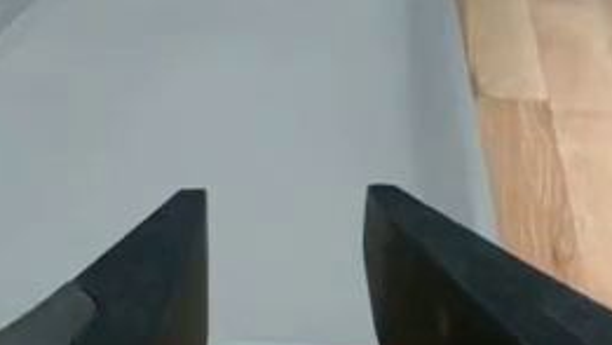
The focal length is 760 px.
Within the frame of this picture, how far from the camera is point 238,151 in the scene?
0.410 meters

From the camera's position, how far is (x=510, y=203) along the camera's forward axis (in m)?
0.372

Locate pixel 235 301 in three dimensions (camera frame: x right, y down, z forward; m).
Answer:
(-0.030, 0.052, 0.317)

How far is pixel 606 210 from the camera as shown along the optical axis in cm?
36.5

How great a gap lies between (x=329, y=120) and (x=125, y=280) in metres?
0.362

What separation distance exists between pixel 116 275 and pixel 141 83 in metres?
0.418

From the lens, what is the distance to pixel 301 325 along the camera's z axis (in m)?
0.306

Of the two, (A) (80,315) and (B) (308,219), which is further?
(B) (308,219)

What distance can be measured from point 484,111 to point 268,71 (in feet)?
0.443

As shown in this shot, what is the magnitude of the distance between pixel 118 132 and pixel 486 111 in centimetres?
21.1

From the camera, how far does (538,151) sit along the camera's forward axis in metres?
0.408

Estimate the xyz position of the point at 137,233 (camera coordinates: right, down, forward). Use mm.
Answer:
(-20, 7, 89)

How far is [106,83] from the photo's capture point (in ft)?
1.583

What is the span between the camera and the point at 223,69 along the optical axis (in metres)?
0.491

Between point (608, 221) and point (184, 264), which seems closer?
point (184, 264)

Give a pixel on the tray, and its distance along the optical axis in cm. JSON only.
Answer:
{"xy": [170, 118], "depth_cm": 44.1}

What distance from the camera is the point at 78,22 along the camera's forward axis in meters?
0.569

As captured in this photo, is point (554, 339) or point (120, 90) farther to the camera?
point (120, 90)
